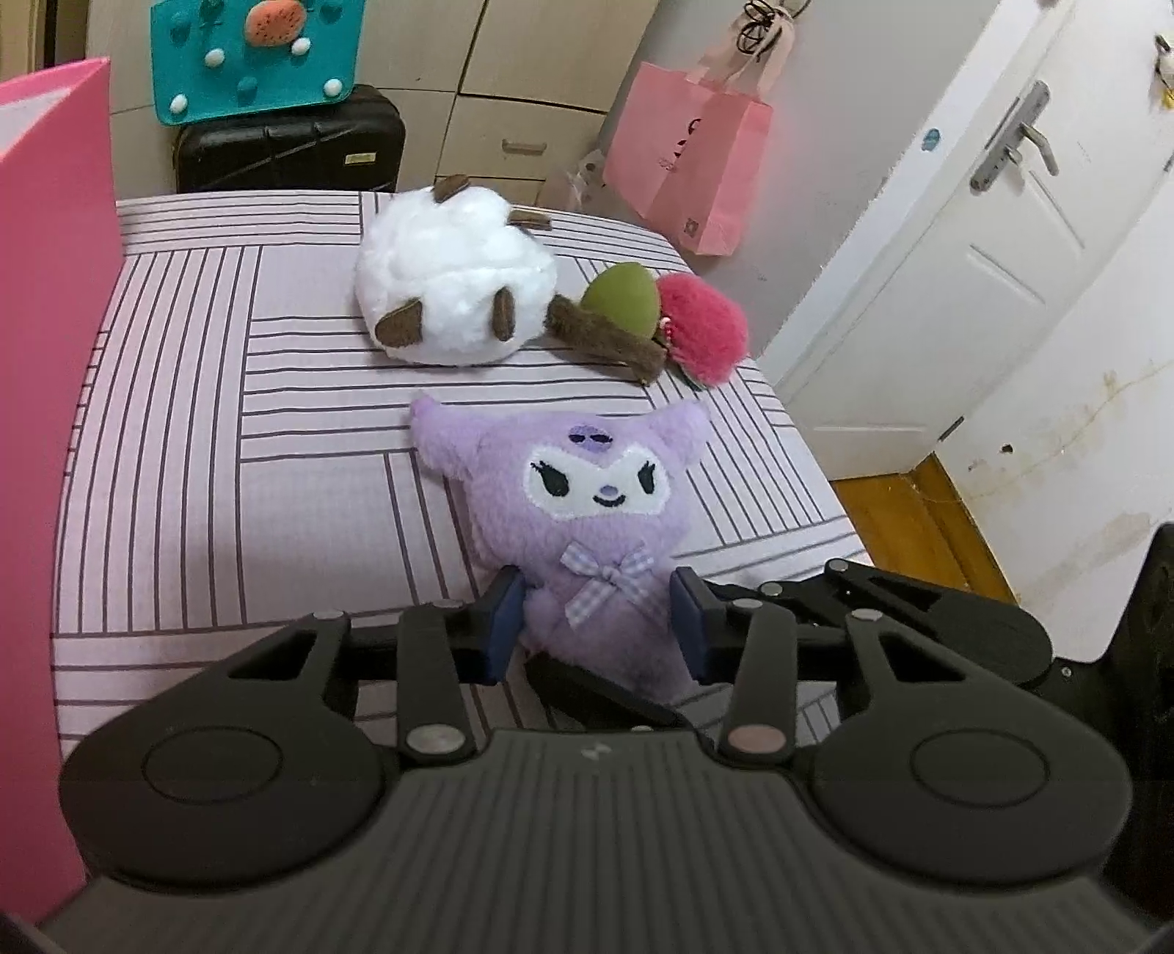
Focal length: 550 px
**Question:** If both were the same real size, which would look smaller in the photo: the fuzzy pink ball or the checked bow?
**Answer:** The fuzzy pink ball.

**Question:** Dragging both straight at the camera, does the fuzzy pink ball reach it before the checked bow?
**Answer:** No.

**Question:** With y measured upward from the image's bottom edge, is the y of the checked bow less than the y of the fuzzy pink ball?
**Answer:** Yes.

